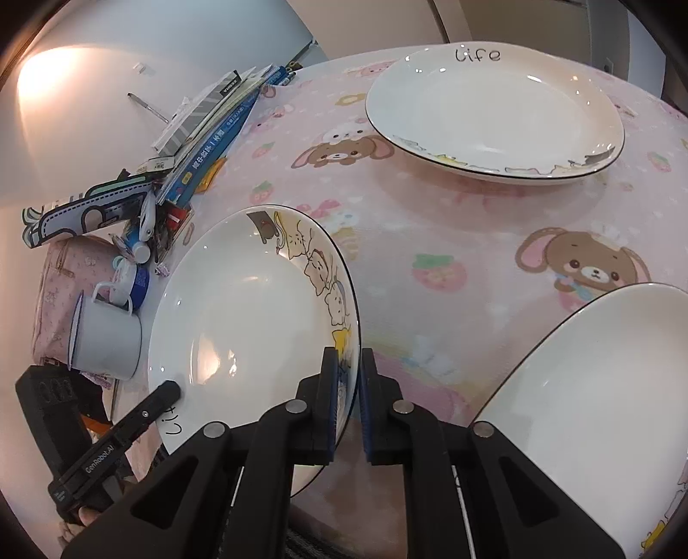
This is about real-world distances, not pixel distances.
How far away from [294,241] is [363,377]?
4.07 inches

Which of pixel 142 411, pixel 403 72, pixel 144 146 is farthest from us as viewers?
pixel 144 146

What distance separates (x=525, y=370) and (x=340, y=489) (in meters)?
0.112

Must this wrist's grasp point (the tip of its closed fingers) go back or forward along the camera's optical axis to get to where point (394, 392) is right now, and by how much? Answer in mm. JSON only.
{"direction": "back", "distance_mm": 40}

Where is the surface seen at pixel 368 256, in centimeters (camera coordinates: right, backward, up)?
(1.6, -15.7, 1.8)

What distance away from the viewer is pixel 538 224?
0.377 feet

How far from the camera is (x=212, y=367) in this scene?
186 millimetres

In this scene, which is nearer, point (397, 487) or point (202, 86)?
point (397, 487)

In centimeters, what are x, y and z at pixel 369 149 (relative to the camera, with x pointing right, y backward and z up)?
(2.2, -19.0, 11.0)

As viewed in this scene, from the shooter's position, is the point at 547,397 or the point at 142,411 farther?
the point at 142,411

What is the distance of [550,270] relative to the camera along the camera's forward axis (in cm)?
10.5

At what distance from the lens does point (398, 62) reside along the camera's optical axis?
0.179m

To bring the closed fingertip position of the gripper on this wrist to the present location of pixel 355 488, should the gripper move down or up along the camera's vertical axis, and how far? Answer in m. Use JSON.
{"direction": "down", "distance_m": 0.071}

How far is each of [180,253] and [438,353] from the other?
293 millimetres

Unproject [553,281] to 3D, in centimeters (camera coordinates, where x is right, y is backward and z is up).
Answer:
(10.8, -10.3, 0.3)

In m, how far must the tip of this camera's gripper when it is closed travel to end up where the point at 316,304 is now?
0.043

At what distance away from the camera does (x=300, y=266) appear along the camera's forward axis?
0.562 feet

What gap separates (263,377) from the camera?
0.160m

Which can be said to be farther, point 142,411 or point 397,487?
point 142,411

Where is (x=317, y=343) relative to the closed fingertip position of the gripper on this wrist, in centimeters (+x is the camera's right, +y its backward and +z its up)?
(-1.5, -2.0, 0.4)

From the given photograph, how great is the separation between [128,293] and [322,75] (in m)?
0.408

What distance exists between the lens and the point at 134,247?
28.7 cm

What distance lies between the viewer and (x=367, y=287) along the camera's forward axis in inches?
5.91

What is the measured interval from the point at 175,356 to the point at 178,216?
0.206m

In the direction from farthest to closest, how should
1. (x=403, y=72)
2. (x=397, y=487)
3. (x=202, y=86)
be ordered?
1. (x=202, y=86)
2. (x=403, y=72)
3. (x=397, y=487)

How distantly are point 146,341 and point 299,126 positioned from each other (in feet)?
1.041

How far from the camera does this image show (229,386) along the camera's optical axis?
17.1 cm
